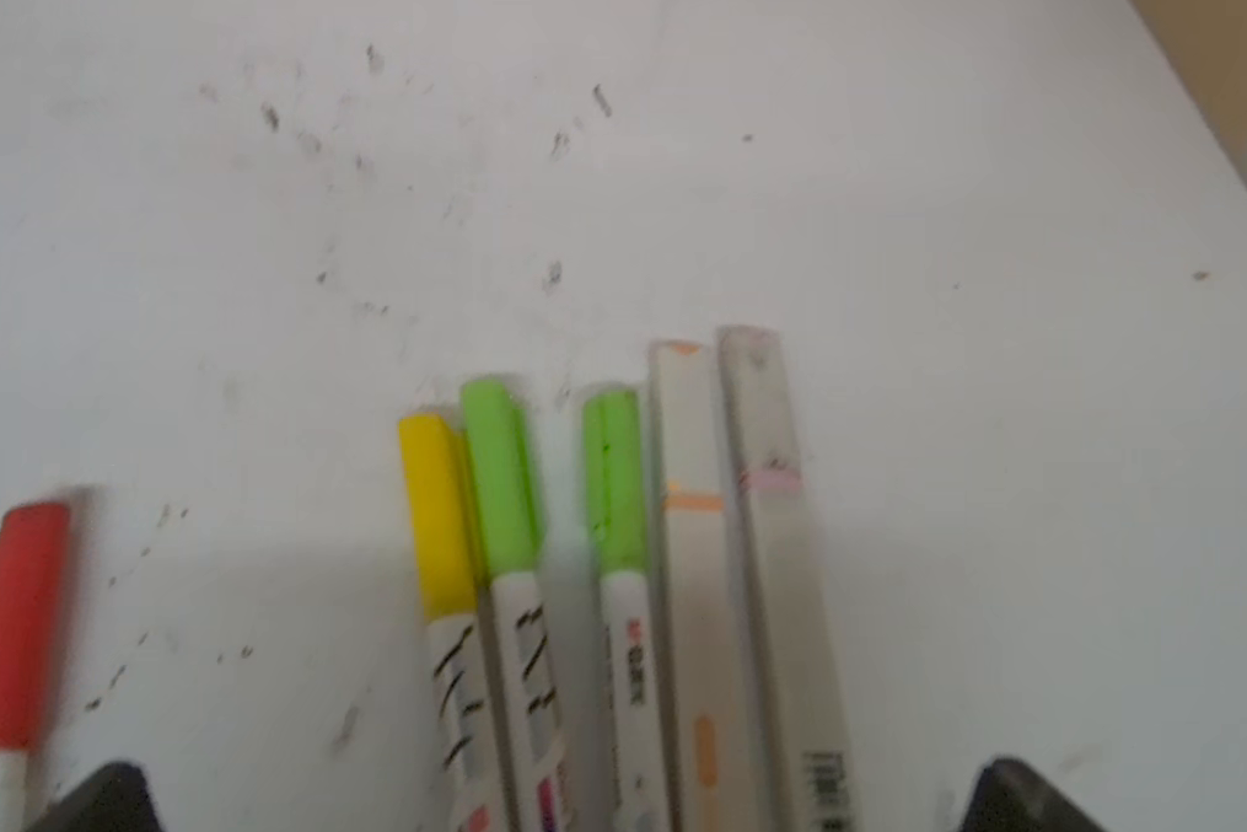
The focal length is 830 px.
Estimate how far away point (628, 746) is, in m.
0.157
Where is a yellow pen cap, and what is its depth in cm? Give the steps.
Location: (437, 474)
Opposite edges: (428, 413), (458, 612)
Span in pixels = √((458 − 428)² + (612 − 413)²) = 201 px
Physical span ≈ 4.0 cm
Depth = focal length × physical span / span in pixels = 830 × 4.0 / 201 = 16.5 cm
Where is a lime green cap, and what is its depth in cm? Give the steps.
Location: (495, 418)
Opposite edges: (486, 378), (519, 571)
Span in pixels = √((519 − 486)² + (571 − 378)²) = 196 px
Physical span ≈ 4.1 cm
Depth = focal length × physical span / span in pixels = 830 × 4.1 / 196 = 17.4 cm
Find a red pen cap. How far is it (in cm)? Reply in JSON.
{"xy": [4, 694], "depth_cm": 14.5}
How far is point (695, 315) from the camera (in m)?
0.220
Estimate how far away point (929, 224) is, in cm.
25.0
